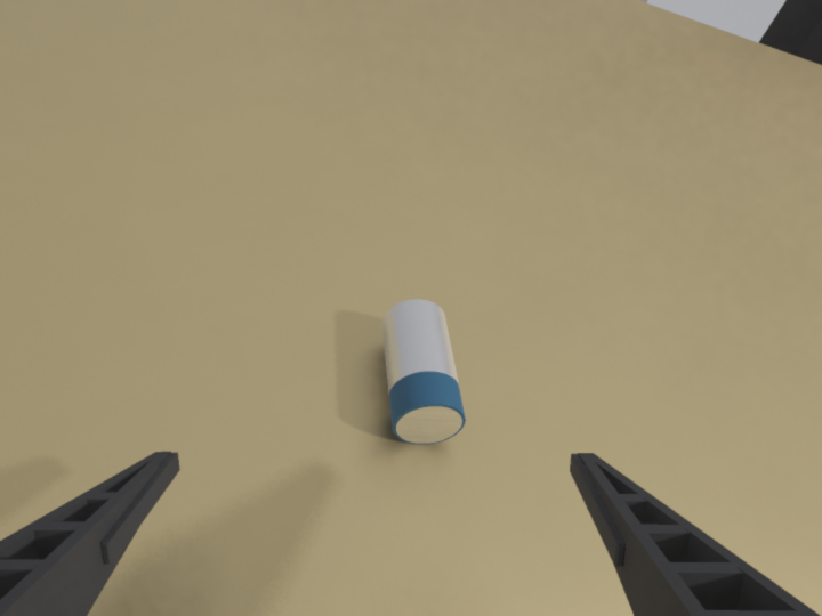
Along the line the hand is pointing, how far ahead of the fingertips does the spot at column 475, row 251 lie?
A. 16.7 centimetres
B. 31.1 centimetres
A. 16.7 centimetres
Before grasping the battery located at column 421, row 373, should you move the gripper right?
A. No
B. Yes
B. Yes
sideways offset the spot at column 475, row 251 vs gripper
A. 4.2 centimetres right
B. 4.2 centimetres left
A. 4.2 centimetres right
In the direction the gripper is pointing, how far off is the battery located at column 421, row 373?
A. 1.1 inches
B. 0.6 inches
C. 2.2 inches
C. 2.2 inches
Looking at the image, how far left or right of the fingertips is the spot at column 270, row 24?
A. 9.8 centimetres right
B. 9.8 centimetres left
B. 9.8 centimetres left
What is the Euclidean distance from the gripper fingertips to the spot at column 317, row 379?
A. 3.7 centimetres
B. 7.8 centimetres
B. 7.8 centimetres
